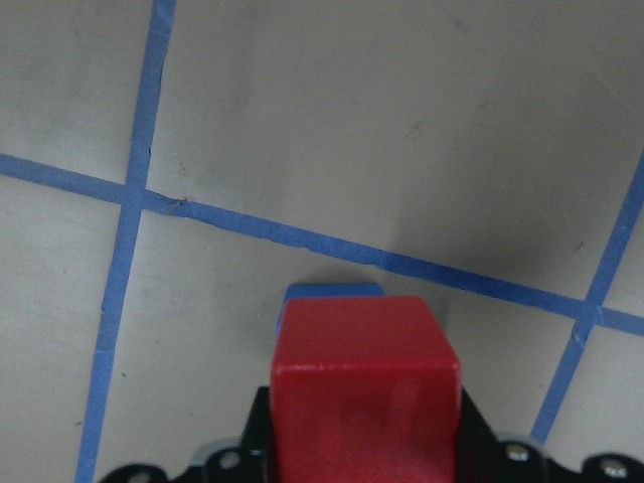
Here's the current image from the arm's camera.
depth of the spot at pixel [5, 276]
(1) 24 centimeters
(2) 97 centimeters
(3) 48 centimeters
1

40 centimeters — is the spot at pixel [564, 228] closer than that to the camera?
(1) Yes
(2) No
1

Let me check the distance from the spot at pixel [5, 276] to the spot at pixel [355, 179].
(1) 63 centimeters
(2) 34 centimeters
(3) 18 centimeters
3

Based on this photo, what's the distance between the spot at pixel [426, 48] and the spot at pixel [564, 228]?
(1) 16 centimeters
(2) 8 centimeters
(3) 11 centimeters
3

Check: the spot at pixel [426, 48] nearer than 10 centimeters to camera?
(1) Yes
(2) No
2

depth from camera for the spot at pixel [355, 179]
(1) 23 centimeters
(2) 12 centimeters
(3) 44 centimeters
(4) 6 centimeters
1

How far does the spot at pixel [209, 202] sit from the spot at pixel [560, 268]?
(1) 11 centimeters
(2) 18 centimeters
2

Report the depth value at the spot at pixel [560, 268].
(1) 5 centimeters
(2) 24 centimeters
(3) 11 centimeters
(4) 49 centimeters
2

